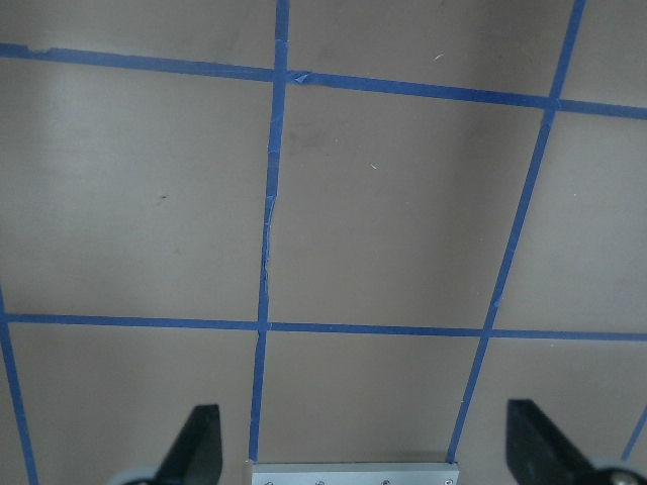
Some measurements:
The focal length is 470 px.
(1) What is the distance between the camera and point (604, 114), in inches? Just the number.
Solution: 16.3
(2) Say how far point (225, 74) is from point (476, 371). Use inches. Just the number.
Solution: 15.7
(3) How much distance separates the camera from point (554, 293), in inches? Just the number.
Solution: 19.2
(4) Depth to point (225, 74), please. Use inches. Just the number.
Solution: 14.6
